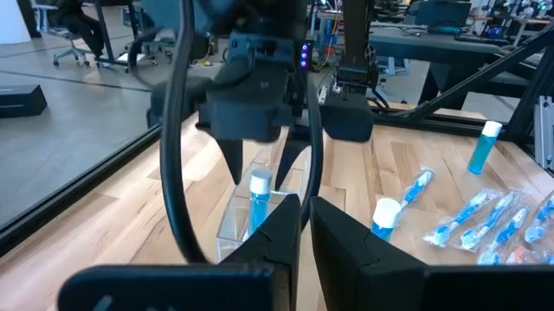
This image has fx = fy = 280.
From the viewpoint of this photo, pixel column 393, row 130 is 59.6 centimetres away.
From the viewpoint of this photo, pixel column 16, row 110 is 220.1 centimetres away.
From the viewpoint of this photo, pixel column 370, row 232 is 7.4 centimetres away.
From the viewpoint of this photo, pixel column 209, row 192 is 37.0 centimetres away.
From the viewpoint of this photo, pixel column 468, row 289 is 3.6 centimetres away.
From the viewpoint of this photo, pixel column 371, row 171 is 44.9 centimetres away.
